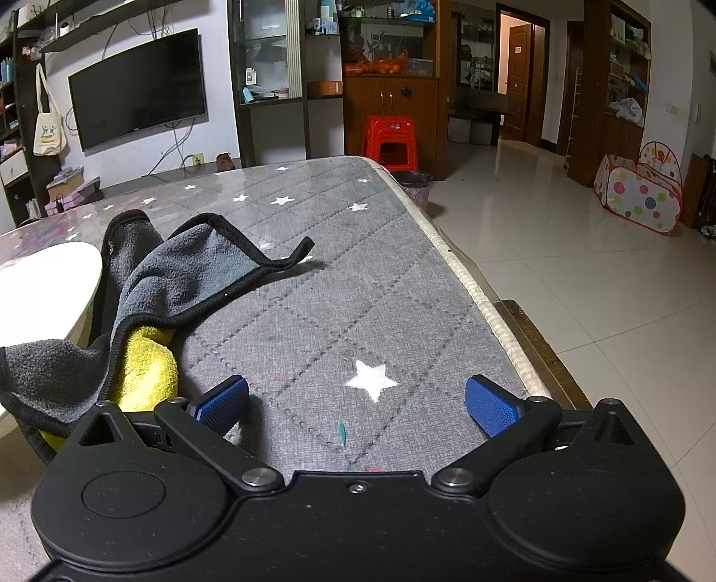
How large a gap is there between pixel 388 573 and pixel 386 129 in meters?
2.073

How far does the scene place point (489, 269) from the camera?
1476mm

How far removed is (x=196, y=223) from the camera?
227 mm

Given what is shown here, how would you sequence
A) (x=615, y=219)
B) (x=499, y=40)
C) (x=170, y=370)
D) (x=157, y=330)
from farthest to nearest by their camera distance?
1. (x=499, y=40)
2. (x=615, y=219)
3. (x=157, y=330)
4. (x=170, y=370)

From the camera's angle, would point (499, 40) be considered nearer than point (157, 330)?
No

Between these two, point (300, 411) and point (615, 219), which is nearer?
point (300, 411)

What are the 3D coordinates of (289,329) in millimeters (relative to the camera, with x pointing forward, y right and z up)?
(192, -40, -19)

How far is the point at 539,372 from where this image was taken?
0.532 feet

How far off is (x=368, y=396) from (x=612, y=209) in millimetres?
3002

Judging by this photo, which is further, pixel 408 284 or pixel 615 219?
pixel 615 219

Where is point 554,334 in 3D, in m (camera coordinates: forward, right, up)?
(1.120, 0.752, -0.144)

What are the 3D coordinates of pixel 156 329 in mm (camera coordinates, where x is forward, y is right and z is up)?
(162, -112, -18)

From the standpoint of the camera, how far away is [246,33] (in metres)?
1.427

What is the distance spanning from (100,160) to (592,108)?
14.583 feet

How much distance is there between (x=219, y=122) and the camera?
1.881 meters

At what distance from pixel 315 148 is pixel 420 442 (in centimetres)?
218.8

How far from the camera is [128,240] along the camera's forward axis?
7.93 inches

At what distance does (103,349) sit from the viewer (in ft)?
0.483

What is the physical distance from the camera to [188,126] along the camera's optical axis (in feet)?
6.077

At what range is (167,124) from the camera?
1.801 metres

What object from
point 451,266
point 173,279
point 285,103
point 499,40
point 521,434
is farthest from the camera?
point 499,40

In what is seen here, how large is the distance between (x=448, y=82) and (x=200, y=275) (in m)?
2.476

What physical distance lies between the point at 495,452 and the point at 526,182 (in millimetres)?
3082
